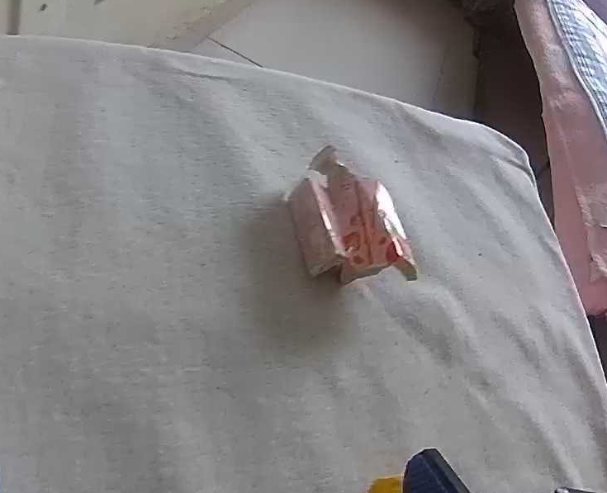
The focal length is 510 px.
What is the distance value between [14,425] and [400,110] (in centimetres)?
39.7

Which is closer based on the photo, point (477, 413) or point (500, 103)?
point (477, 413)

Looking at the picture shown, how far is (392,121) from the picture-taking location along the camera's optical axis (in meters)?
0.438

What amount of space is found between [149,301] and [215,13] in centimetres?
105.2

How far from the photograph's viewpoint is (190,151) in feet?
1.041

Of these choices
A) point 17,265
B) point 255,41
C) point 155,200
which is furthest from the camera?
point 255,41

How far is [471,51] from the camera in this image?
1863 millimetres

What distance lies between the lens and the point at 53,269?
0.234 m

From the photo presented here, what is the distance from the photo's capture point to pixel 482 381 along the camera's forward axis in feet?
1.074

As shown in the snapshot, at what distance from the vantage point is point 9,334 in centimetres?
20.6

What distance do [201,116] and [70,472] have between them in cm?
24.3

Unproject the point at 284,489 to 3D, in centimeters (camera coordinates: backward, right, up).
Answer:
(-22.9, -0.6, -11.8)

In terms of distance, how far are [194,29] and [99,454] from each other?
104.0 centimetres

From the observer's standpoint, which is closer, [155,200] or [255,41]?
[155,200]

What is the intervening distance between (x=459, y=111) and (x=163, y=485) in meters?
1.505

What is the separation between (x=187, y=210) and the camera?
0.958 feet

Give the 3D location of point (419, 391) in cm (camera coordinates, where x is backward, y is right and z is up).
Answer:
(-29.9, 7.4, -8.6)

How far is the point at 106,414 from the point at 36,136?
0.174 m

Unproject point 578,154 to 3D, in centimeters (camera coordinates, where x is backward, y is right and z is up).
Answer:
(-72.6, 44.7, 15.8)

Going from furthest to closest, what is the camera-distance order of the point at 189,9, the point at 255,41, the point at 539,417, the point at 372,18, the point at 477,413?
the point at 372,18 > the point at 255,41 > the point at 189,9 > the point at 539,417 > the point at 477,413

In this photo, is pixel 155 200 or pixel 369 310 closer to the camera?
pixel 155 200

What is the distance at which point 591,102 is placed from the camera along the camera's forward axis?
0.800m

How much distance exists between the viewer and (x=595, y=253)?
55.3cm
